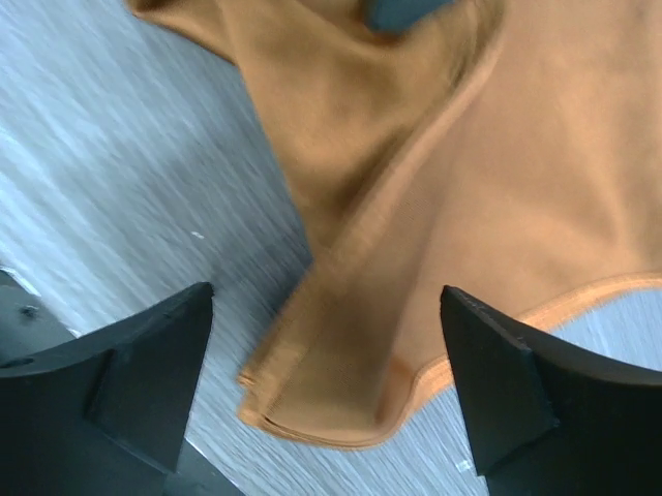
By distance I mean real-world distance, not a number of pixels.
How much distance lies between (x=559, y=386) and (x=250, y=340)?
12.2cm

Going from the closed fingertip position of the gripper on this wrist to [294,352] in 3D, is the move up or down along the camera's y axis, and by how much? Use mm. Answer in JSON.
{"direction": "down", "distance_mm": 23}

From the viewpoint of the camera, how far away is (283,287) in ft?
0.54

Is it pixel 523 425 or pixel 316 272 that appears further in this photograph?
pixel 316 272

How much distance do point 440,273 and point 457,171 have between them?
0.05 m

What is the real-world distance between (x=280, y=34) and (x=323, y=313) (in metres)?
0.10

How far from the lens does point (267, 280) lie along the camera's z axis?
0.531ft

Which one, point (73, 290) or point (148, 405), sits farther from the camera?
point (73, 290)

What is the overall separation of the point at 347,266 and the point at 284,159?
0.05 m

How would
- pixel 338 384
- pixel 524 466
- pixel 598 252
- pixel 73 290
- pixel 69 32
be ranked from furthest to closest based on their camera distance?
pixel 598 252 > pixel 338 384 > pixel 73 290 > pixel 69 32 > pixel 524 466

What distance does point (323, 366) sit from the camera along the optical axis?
0.16m

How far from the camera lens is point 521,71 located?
0.534ft

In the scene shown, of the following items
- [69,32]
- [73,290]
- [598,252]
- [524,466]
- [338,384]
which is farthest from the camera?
[598,252]

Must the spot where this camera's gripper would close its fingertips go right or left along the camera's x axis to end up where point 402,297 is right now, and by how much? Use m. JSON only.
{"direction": "right", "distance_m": 0.034}

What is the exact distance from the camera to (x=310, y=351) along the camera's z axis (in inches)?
6.32

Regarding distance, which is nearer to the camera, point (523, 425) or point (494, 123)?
point (523, 425)

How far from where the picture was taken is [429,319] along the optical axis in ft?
0.62

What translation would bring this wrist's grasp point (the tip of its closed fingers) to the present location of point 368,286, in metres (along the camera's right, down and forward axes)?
(0.018, -0.002, 0.018)

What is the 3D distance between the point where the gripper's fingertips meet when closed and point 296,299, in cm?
1.2

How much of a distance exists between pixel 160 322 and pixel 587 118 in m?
0.19

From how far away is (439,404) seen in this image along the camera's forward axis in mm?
207

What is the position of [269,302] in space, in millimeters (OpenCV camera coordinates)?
(-26, 22, 165)

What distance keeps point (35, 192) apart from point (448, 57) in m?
0.15

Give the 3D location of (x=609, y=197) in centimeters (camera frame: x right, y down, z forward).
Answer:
(13.4, -2.4, 19.5)

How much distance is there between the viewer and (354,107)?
14.6 cm

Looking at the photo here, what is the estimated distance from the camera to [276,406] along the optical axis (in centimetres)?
16.2

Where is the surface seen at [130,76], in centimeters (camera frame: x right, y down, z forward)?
(-6.5, -5.5, 12.9)
